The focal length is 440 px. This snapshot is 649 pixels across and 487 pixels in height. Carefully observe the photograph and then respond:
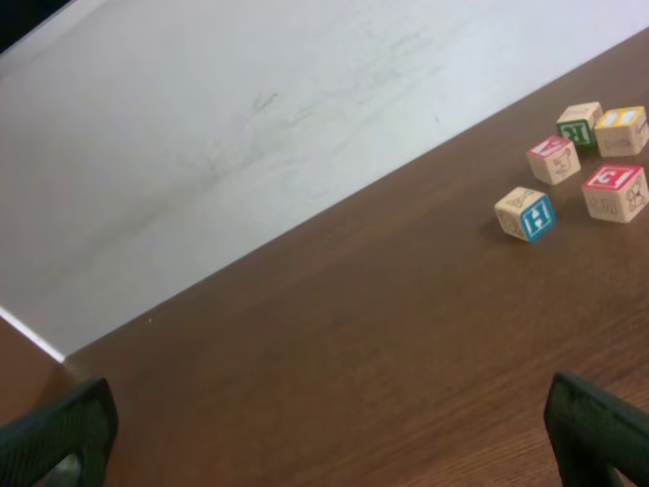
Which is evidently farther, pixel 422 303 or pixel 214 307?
pixel 214 307

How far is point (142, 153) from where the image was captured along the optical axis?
580mm

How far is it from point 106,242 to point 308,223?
29.4cm

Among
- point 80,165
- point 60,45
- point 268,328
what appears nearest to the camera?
point 268,328

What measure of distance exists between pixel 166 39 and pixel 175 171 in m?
0.16

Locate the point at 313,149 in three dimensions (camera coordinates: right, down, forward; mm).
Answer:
(-15, -126, 591)

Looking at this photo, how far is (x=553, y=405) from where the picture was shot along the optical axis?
9.0 centimetres

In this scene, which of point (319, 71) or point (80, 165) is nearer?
point (319, 71)

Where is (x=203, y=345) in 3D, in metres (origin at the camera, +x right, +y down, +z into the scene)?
(-0.141, 0.119, 0.515)

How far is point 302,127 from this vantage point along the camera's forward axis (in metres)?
0.58

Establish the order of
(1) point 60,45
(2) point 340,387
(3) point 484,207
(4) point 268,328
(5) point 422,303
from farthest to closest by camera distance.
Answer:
(1) point 60,45
(4) point 268,328
(3) point 484,207
(5) point 422,303
(2) point 340,387

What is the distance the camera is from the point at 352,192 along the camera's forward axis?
2.044 ft

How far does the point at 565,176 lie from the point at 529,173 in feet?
0.14

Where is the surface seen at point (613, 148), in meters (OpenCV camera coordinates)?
(0.253, -0.083, 0.376)

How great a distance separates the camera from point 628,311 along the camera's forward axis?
0.854ft

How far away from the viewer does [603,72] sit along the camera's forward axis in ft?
1.70

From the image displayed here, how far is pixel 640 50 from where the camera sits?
51.0 cm

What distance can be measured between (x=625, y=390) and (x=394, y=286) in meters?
0.21

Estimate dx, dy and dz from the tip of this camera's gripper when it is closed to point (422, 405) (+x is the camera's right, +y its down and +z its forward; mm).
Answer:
(64, 73, 194)

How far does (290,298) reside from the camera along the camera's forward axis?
1.618ft

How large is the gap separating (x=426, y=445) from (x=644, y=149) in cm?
31.3

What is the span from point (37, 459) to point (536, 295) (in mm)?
309

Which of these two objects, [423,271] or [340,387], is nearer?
[340,387]

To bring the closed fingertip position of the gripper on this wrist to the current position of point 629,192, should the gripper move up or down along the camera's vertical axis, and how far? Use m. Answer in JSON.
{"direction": "up", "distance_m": 0.070}

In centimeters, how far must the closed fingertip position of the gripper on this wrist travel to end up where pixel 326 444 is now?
23.7

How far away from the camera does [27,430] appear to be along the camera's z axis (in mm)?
70

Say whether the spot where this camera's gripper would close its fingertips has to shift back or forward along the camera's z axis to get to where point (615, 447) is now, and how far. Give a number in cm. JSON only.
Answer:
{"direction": "back", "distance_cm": 2.5}
